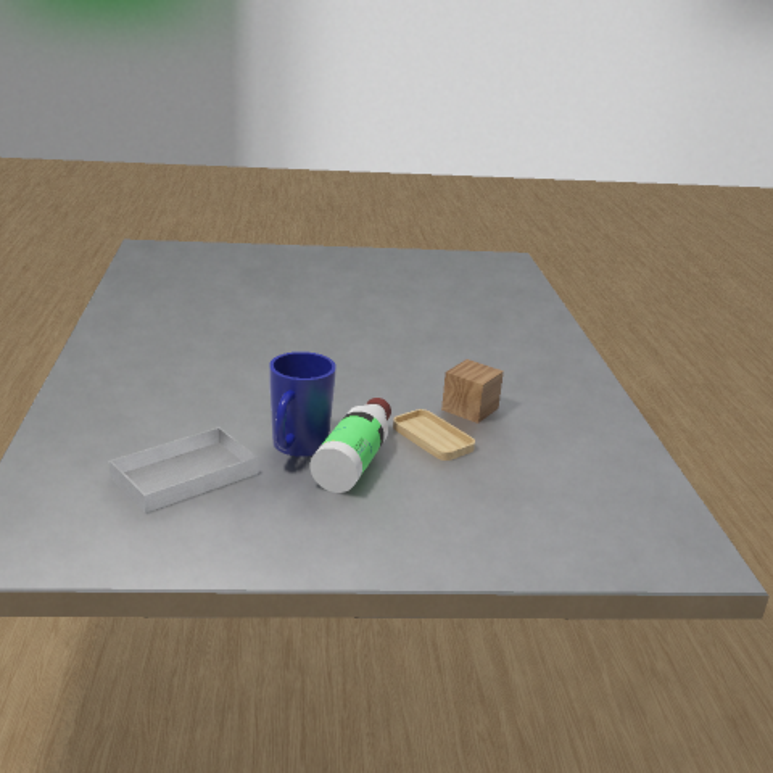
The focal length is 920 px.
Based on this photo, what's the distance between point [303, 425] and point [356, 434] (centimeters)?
6.3
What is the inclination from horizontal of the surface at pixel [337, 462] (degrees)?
90
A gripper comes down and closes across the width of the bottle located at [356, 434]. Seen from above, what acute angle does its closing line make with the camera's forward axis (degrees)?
72
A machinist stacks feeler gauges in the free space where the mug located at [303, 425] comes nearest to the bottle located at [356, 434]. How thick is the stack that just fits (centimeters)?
1.0
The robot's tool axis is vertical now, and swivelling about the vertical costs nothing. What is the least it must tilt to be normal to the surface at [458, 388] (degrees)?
90
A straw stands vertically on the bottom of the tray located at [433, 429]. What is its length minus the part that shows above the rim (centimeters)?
0.8
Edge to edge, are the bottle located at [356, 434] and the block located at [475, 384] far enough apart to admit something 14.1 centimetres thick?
Nope.
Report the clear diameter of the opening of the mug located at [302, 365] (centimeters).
6.2
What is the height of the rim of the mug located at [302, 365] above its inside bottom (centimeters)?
8.7
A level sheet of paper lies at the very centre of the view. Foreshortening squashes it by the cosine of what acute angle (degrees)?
64
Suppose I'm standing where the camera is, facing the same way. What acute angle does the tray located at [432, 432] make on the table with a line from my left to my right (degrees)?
51
